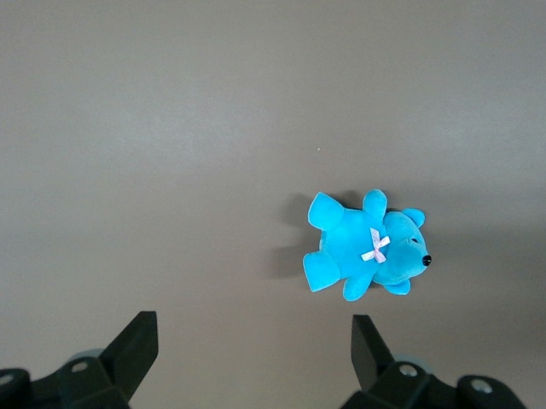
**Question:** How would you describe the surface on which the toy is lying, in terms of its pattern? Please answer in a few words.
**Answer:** Plain grey, without a pattern

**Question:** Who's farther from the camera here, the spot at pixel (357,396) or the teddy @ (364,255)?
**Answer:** The teddy @ (364,255)

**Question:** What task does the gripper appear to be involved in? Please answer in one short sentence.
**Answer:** The gripper appears to be positioned to pick up a blue teddy bear.

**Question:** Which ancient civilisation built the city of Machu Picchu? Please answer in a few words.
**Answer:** The Inca civilisation

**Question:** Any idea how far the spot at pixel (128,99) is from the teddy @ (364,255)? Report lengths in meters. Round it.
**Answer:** 0.44 meters

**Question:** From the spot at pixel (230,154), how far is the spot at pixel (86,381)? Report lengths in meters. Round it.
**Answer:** 0.46 meters

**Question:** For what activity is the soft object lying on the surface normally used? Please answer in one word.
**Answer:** Play

